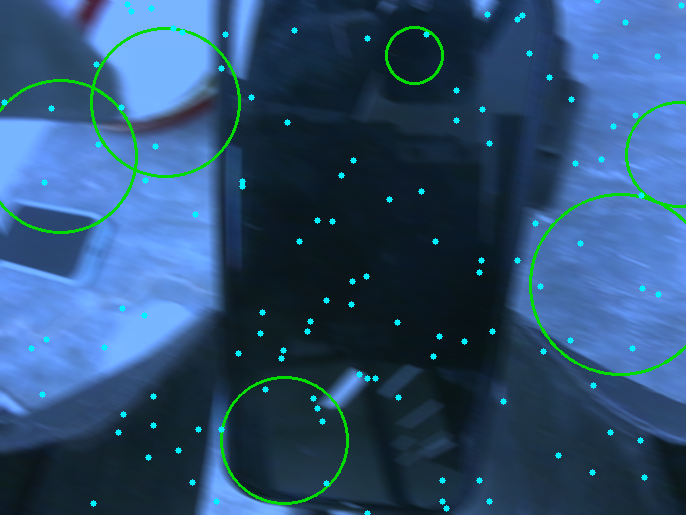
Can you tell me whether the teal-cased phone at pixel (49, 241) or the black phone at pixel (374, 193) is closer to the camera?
the black phone
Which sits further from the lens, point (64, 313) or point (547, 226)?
point (64, 313)
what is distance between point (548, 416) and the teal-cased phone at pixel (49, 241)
61.2cm
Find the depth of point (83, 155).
64.1cm
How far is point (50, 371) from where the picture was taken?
55.0cm
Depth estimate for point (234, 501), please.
43.3cm
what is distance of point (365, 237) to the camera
13.1cm
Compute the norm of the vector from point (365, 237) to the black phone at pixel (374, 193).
1.1cm
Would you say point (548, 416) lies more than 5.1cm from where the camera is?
yes
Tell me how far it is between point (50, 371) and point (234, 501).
24.9cm
